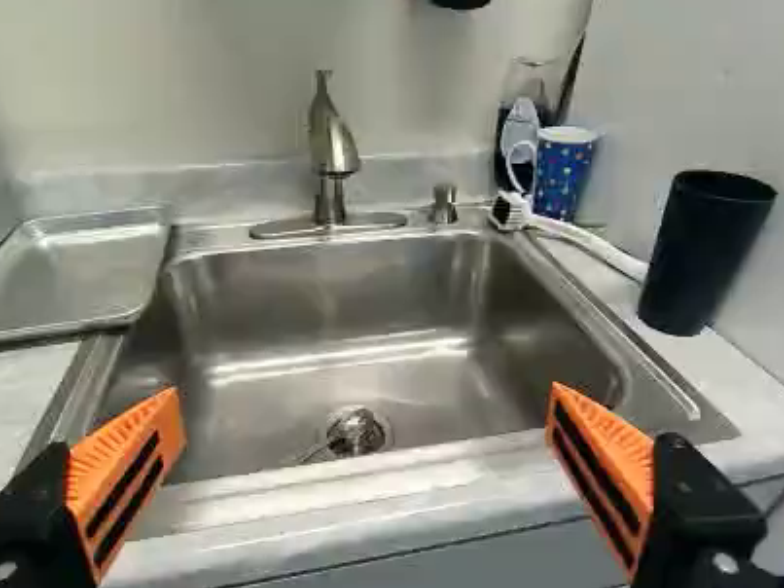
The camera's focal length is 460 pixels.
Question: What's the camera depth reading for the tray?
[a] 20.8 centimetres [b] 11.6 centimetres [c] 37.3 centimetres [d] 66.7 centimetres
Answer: [d] 66.7 centimetres

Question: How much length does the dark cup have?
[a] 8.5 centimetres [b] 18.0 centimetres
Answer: [b] 18.0 centimetres

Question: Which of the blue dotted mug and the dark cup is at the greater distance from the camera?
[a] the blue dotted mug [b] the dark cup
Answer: [a] the blue dotted mug

